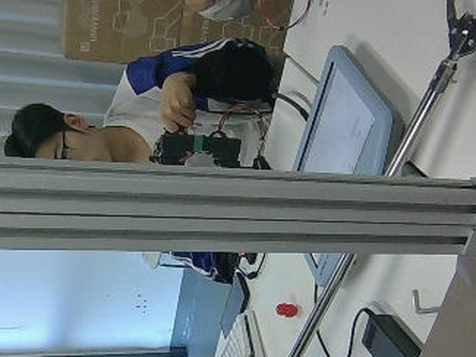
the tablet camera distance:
92.2 cm.
